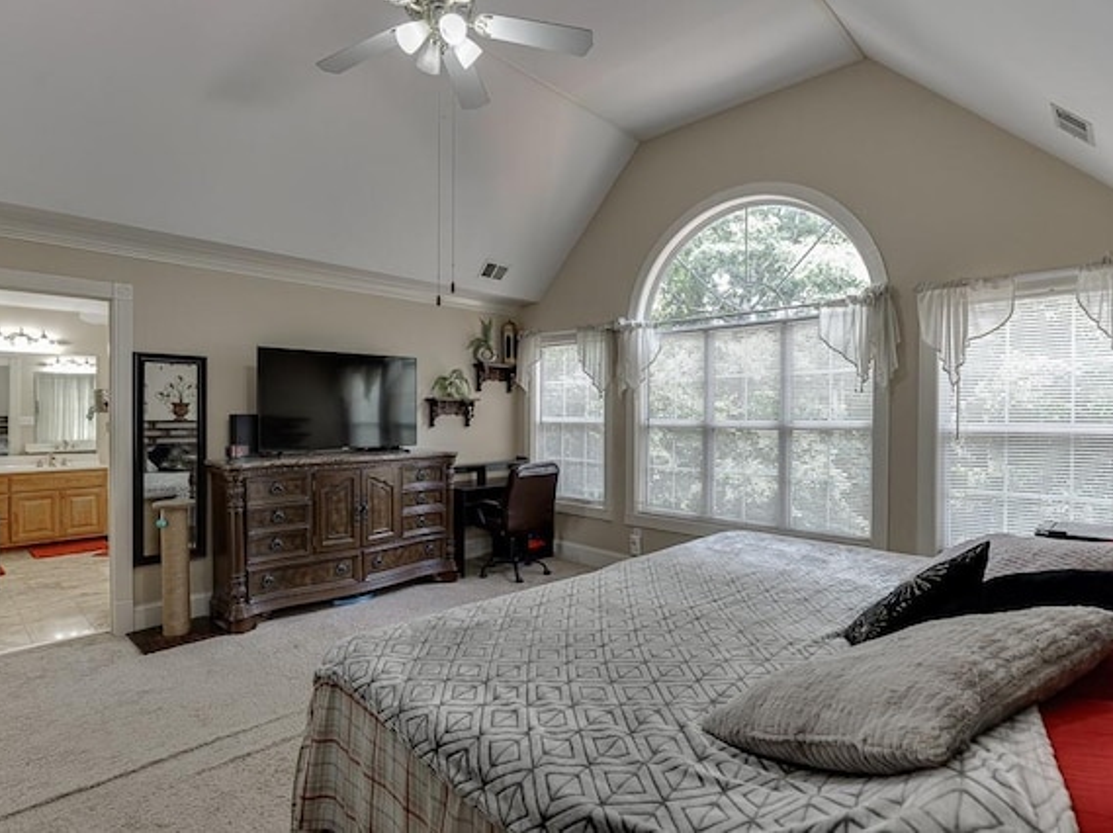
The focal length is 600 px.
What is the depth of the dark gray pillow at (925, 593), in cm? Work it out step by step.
Opposite edges: (845, 640), (989, 557)
Physical size: about 44.2 cm
Size in pixels = sqrt((989 - 845)^2 + (640 - 557)^2) = 166 px
Distance = focal length * physical size / size in pixels = 600 * 44.2 / 166 = 159.8 cm
